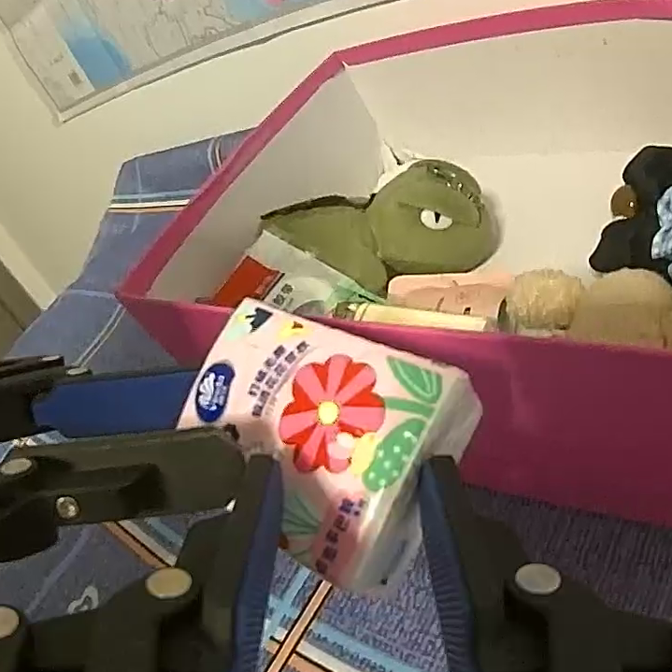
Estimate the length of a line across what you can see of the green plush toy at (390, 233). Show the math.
Physical span ≈ 9.3 cm
Edges: (318, 259), (483, 202)
Span in pixels = √((483 − 318)² + (259 − 202)²) = 175 px
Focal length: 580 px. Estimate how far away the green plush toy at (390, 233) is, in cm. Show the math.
Depth = focal length × physical span ÷ span in pixels = 580 × 9.3 ÷ 175 = 30.8 cm
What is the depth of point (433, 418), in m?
0.12
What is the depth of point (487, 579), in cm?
8.0
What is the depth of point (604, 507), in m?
0.19
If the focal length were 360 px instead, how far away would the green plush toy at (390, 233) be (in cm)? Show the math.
Depth = focal length × physical span ÷ span in pixels = 360 × 9.3 ÷ 175 = 19.1 cm
